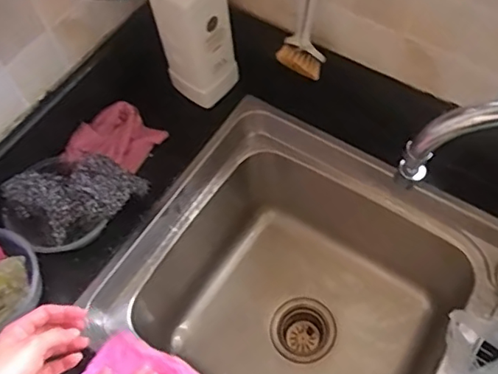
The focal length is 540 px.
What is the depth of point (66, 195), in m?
0.665
